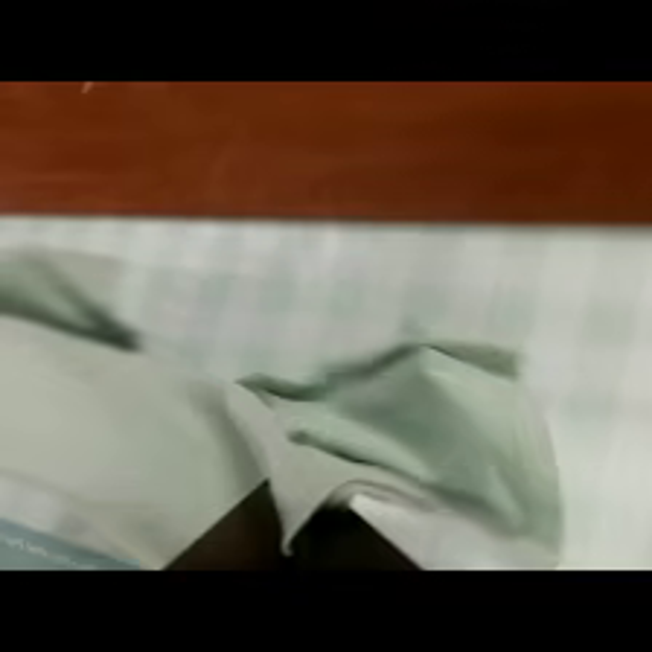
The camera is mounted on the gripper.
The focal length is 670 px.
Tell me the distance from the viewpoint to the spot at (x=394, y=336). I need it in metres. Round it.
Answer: About 0.58 metres from the camera.
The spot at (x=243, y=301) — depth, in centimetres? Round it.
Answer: Roughly 66 centimetres from the viewpoint.
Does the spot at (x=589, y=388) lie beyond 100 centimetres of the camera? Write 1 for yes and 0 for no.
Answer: 0
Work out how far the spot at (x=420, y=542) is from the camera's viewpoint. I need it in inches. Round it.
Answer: The spot at (x=420, y=542) sits about 21 inches away.
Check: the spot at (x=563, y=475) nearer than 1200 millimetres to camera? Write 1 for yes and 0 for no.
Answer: 1
